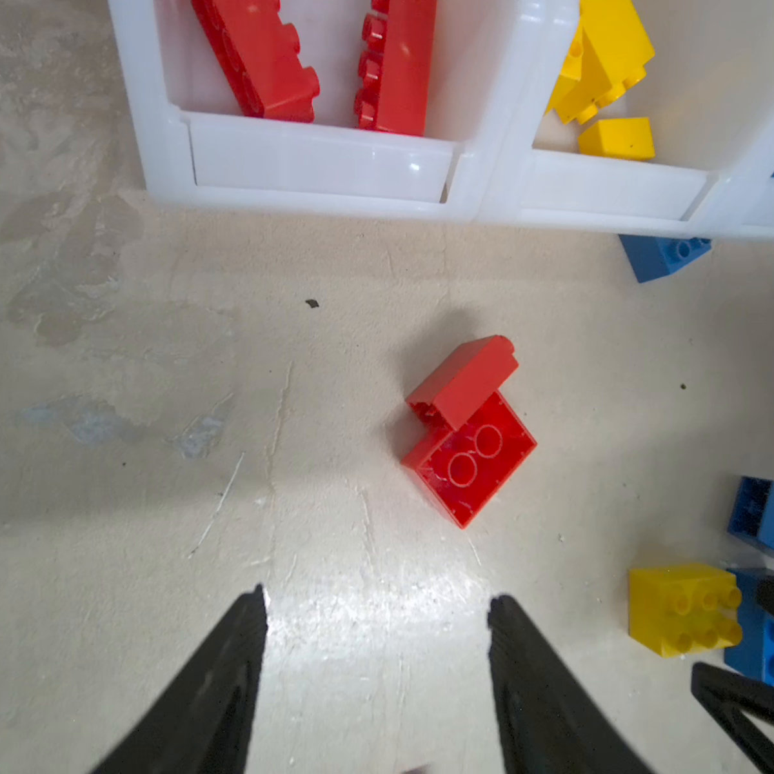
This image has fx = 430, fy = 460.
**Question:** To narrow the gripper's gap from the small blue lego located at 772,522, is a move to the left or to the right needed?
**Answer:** right

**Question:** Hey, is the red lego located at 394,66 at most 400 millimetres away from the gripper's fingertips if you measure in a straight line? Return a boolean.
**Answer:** true

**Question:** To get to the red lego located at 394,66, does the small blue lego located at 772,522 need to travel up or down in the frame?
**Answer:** up

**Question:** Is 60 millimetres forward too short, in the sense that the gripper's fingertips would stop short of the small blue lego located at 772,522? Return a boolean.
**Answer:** true

